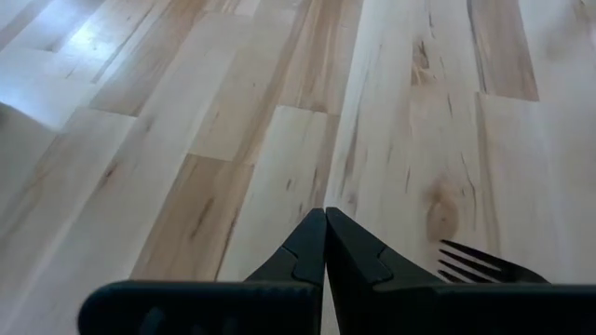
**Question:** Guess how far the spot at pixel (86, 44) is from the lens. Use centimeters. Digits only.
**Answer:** 23.5

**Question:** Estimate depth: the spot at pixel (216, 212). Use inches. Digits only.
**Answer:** 6.6

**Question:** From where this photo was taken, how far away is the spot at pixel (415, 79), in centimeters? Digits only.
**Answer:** 21.6

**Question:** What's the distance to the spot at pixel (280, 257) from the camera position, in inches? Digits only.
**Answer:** 2.7

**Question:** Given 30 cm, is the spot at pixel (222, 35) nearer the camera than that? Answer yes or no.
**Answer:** yes

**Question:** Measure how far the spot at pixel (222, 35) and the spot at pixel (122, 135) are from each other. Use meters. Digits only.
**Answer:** 0.110

